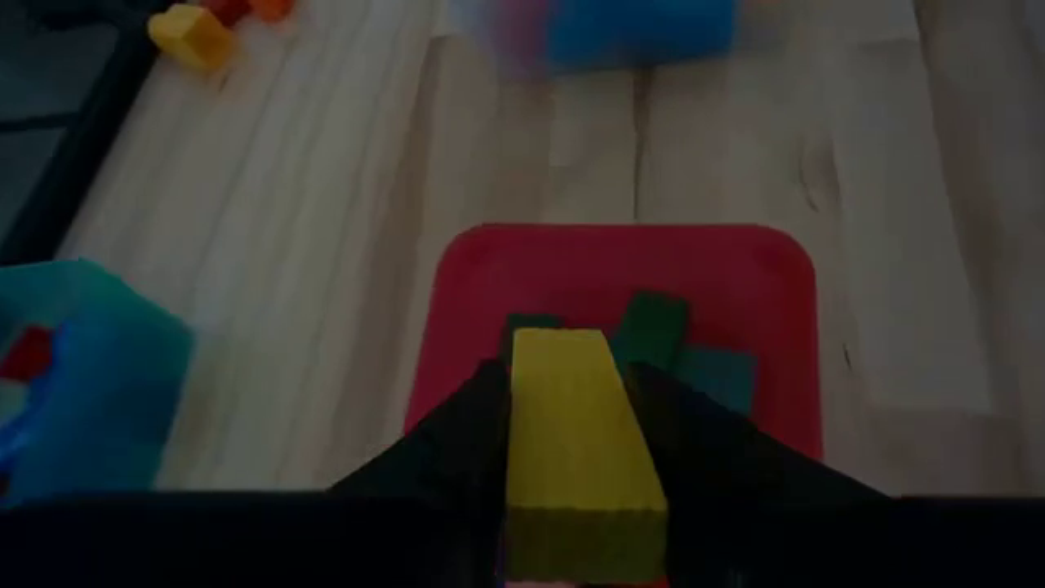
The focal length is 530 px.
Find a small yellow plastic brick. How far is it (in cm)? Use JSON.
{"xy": [585, 525], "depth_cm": 7.0}
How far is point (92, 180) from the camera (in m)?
0.389
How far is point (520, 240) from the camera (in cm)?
19.8
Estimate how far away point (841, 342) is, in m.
0.215
